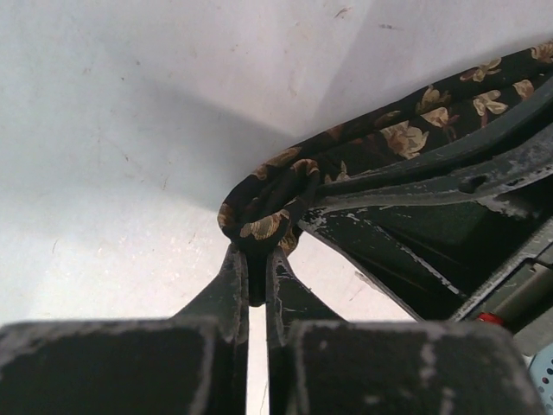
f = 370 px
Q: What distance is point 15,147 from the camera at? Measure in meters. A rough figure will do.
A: ~0.13 meters
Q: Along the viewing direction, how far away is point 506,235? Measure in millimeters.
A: ~127 millimeters
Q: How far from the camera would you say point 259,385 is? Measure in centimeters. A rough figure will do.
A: ~11 centimeters
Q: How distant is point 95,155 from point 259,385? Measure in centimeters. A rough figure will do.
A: ~10 centimeters
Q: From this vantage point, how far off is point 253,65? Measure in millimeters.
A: ~162 millimeters
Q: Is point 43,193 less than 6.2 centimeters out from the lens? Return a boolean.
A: false
